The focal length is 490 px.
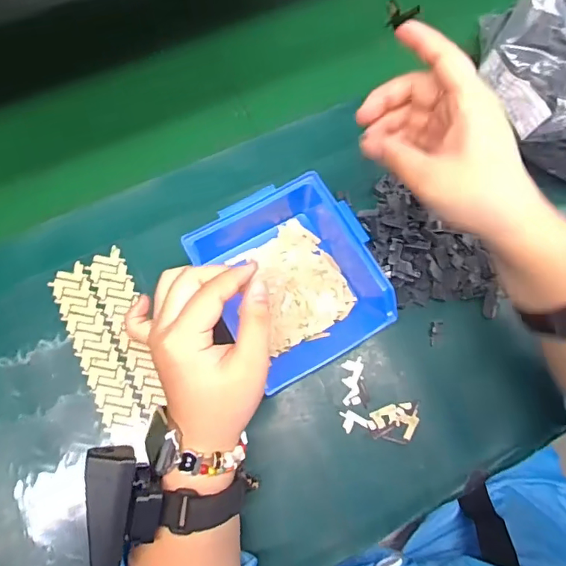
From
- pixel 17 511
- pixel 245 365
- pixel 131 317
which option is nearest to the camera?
pixel 245 365

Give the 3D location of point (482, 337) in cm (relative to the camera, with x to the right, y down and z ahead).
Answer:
(17.5, 4.7, 43.1)

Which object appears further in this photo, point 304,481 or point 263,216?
point 263,216

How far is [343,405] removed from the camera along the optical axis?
0.41 metres

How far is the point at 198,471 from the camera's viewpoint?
306 millimetres

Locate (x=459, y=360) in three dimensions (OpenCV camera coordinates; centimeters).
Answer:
(15.1, 6.6, 42.0)

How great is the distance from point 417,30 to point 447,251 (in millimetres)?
184

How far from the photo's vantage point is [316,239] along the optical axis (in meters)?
0.44

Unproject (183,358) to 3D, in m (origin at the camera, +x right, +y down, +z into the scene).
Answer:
(-0.059, 0.045, 0.291)

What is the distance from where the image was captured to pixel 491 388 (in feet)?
1.37

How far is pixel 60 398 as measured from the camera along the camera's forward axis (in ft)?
1.31

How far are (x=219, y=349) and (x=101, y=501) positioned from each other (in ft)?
0.37

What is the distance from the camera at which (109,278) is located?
426mm

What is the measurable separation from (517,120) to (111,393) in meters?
0.40

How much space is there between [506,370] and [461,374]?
0.144 feet

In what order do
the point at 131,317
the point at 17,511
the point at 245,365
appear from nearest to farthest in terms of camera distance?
the point at 245,365, the point at 131,317, the point at 17,511

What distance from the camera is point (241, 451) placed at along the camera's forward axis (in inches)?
12.62

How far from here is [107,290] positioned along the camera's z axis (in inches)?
16.69

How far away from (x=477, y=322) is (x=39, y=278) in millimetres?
383

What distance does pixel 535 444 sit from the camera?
410 millimetres

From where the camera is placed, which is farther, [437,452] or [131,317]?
[437,452]

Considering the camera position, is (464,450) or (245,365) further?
(464,450)

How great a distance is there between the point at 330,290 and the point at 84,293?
0.693 ft
